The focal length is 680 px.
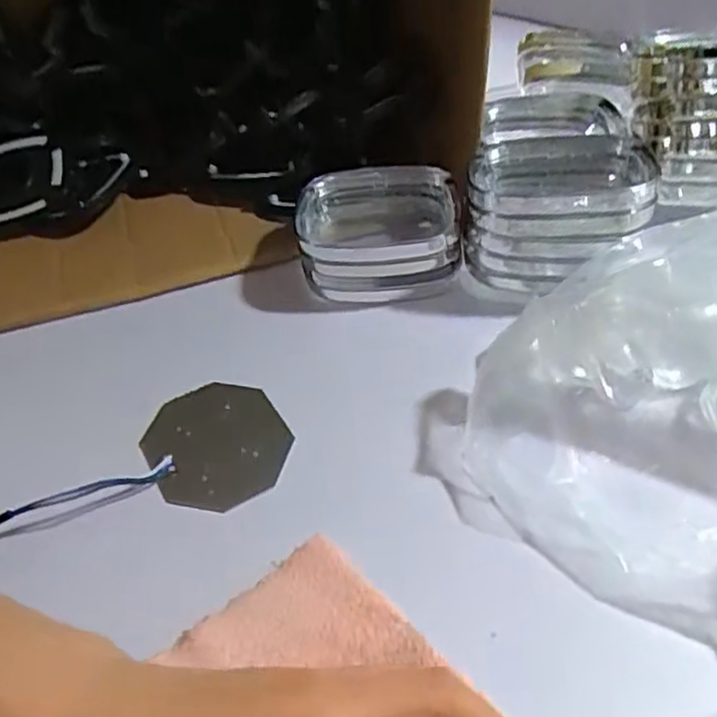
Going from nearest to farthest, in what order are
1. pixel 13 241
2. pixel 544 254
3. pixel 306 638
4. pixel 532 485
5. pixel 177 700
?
1. pixel 177 700
2. pixel 306 638
3. pixel 532 485
4. pixel 544 254
5. pixel 13 241

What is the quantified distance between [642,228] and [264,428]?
266 mm

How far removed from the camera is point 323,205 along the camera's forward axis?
521 millimetres

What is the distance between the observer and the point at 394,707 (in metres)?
0.229

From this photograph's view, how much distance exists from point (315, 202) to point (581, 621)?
33.4cm

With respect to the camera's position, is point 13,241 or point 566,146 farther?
point 13,241

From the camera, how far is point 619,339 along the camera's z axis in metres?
0.382

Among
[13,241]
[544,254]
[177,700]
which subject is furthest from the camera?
[13,241]

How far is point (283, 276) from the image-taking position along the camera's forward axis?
50.8cm

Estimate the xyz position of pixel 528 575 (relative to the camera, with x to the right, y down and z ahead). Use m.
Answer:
(0.083, 0.106, 0.330)

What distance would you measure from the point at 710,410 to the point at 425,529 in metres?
0.170

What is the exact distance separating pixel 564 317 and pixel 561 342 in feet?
0.059

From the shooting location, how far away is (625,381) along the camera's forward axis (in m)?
0.392

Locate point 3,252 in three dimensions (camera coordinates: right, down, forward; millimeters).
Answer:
(-294, -87, 559)

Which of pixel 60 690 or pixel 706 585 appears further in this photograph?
pixel 706 585

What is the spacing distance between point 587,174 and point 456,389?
0.193 m

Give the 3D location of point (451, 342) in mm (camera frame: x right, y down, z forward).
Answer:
(62, -11, 450)

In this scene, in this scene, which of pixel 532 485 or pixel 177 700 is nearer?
pixel 177 700

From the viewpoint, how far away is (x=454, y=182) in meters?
0.506

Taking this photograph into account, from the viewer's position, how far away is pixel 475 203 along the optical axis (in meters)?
0.452

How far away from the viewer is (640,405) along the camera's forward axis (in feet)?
1.296

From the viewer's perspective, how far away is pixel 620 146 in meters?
0.465

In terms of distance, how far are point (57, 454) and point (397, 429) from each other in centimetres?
39.2
